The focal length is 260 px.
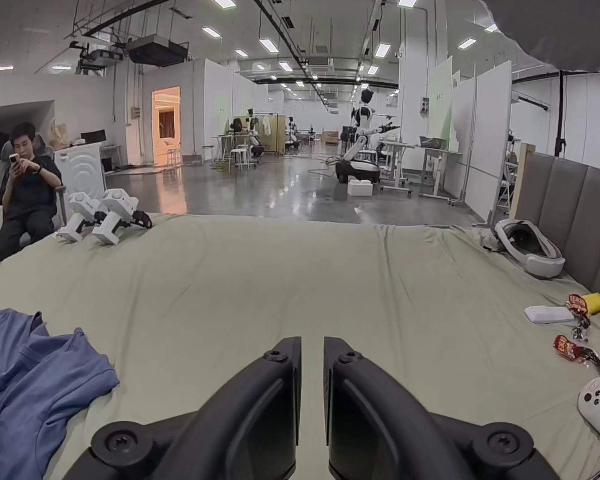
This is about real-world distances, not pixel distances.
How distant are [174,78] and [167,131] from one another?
1.578 m

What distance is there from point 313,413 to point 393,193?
3.665 meters

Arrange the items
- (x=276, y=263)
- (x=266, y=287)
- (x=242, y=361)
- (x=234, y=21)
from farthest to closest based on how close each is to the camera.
(x=234, y=21) → (x=276, y=263) → (x=266, y=287) → (x=242, y=361)

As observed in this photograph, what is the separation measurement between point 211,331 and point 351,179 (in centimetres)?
341.6

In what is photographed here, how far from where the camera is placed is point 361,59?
5.802 m

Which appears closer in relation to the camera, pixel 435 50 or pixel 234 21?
pixel 435 50

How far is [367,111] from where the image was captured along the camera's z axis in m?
3.511

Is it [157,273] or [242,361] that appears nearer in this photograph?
[242,361]

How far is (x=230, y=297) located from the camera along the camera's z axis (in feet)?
1.624

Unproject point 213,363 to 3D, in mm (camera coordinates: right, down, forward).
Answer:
(-129, 183, 340)

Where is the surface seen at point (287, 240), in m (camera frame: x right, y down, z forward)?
(-0.036, 0.002, 0.761)

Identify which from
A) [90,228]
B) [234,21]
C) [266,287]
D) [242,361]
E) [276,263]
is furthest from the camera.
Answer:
[234,21]

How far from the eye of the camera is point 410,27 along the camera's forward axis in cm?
411.9

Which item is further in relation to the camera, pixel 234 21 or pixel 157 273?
pixel 234 21

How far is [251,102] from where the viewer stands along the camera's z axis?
6384 mm

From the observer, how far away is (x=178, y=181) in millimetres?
4518

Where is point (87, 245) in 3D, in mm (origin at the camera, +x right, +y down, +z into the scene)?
(-743, 23, 695)

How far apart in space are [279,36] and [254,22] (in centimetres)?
86.2

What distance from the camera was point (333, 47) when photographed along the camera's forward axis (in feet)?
19.467

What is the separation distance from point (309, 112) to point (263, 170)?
243.2 cm

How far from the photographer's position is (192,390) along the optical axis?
0.956 ft

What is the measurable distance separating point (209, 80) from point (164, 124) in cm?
180.6

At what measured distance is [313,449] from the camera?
0.742 feet
